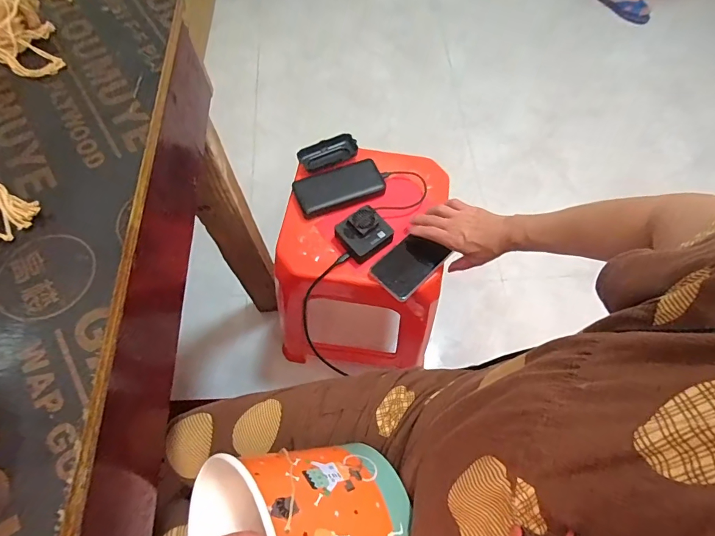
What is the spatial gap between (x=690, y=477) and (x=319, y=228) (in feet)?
1.947

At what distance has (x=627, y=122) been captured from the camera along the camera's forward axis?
5.139 feet

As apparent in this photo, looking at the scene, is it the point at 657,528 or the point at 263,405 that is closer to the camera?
the point at 657,528

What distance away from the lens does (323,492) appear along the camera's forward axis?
0.949 ft

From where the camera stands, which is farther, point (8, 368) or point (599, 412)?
point (8, 368)

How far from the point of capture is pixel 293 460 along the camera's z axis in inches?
12.51

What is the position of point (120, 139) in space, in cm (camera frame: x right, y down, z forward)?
(-18.9, -10.2, 32.0)

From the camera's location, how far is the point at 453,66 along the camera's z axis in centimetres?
152.5

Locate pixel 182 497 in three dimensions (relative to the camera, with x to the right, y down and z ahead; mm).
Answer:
(-189, 249, 423)

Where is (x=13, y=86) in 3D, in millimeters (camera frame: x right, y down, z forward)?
(-286, -151, 338)

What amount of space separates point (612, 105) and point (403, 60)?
0.881 metres

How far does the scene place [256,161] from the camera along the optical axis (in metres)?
1.321

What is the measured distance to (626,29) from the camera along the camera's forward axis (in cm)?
167.5

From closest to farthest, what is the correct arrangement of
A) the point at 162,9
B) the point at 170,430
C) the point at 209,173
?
the point at 162,9 < the point at 170,430 < the point at 209,173

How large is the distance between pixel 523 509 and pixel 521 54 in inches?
72.34

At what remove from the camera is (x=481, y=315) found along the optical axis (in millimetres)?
1132

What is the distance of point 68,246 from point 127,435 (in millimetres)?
249

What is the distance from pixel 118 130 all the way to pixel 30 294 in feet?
0.471

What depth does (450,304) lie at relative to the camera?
115.0 centimetres

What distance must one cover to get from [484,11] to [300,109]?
1.078 meters

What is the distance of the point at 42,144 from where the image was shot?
316 millimetres

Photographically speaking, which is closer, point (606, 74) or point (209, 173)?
point (209, 173)

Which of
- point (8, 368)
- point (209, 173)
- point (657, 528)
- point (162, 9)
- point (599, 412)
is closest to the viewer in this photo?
point (657, 528)
